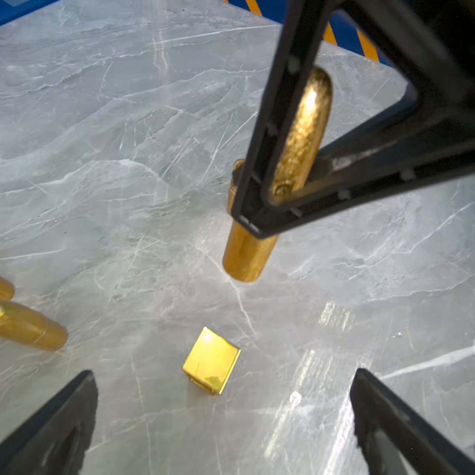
Prompt: How far am I from the small gold square at (211,360), measured at the fingertips? Use cm. No need to be exact. Leave out the unit.
Response: 4

